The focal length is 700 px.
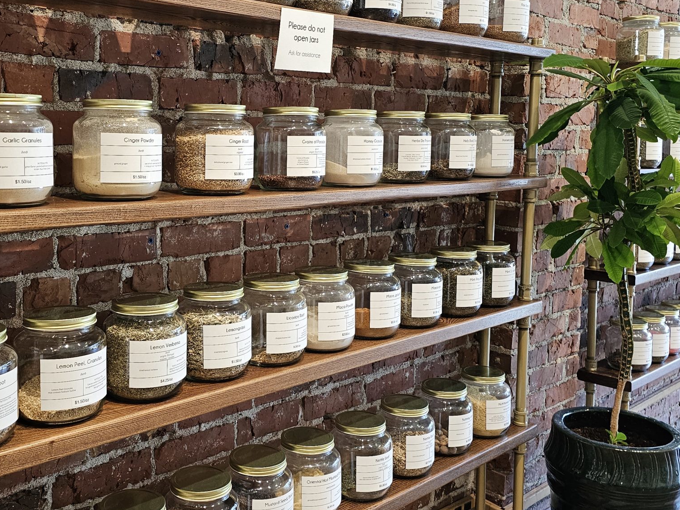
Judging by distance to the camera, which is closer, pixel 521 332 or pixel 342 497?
pixel 342 497

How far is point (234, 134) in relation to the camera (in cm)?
124

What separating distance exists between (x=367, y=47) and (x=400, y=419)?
3.08 ft

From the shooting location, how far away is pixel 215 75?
4.96ft

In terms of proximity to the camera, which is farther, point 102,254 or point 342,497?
point 342,497

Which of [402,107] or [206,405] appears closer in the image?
[206,405]

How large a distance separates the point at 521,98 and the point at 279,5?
1063 millimetres

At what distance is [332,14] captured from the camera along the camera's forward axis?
1.35 meters

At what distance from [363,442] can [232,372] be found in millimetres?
478

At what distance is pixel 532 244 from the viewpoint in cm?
210

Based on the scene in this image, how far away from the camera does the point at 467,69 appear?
218 cm

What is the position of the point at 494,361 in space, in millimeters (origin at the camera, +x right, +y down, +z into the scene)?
(470, 324, 2289)

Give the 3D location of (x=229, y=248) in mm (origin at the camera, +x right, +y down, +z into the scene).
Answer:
(-257, -14, 1609)

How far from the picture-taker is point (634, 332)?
8.89 ft

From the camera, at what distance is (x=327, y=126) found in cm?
153

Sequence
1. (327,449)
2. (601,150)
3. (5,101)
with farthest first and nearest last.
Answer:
(601,150) → (327,449) → (5,101)

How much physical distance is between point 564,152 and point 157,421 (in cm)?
164

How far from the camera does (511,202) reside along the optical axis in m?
2.17

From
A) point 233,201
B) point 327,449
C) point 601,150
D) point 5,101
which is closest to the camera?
point 5,101

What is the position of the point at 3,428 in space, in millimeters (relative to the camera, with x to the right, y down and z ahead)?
(-490, 254, 995)

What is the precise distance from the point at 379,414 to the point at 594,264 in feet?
3.46

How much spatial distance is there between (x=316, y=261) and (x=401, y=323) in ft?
0.88

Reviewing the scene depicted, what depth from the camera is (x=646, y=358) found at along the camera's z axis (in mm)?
2740
